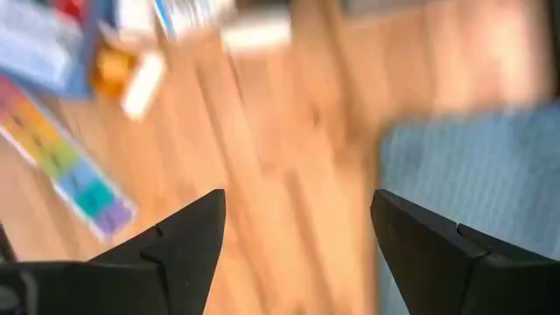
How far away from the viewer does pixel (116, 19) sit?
11.9 inches
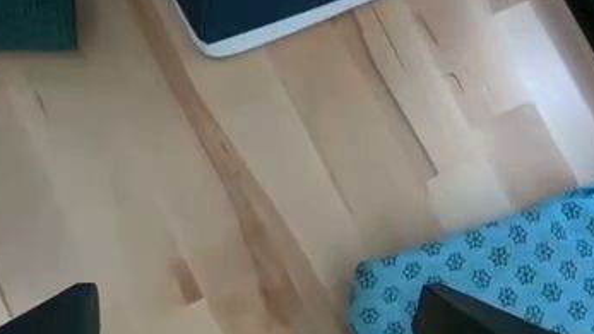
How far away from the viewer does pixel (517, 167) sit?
13.2 inches
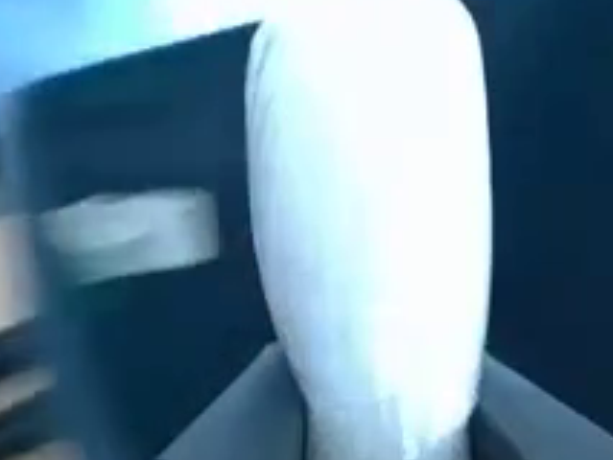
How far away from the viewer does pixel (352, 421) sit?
3.5 inches
